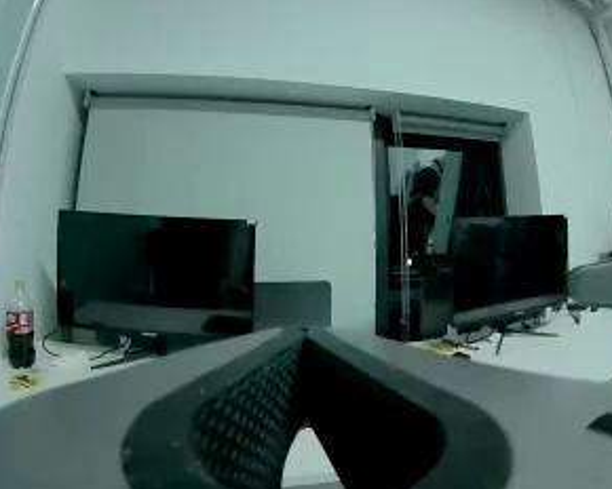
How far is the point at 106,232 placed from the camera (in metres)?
0.887

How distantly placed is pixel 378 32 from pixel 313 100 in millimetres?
462

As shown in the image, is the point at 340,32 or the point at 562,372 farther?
the point at 340,32

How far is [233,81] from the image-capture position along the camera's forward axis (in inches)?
45.26

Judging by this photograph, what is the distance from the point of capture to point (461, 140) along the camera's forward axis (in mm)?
1598

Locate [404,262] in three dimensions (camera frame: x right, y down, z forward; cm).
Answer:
(47.0, 9.5, 152.9)

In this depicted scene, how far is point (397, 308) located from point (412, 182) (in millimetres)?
626

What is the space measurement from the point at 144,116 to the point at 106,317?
0.833m

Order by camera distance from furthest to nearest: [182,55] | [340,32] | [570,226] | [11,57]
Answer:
[570,226]
[340,32]
[182,55]
[11,57]

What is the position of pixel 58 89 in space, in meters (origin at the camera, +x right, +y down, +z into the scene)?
(-1.001, -0.568, 0.970)

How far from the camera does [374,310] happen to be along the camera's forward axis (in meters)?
1.394

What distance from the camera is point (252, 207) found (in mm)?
1293

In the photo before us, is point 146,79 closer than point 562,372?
No

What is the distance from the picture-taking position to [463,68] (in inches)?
52.37

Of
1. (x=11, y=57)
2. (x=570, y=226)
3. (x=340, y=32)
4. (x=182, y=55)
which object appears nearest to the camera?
(x=11, y=57)

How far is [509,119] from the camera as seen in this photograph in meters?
1.486

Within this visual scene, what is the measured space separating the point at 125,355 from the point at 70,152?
0.869m

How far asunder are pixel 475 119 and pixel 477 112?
87mm

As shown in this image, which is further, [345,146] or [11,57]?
[345,146]

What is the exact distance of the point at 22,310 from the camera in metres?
0.753

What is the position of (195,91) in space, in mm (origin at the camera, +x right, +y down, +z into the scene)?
(-481, -639, 1207)

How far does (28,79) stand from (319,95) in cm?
115.4

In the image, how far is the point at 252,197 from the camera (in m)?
1.292
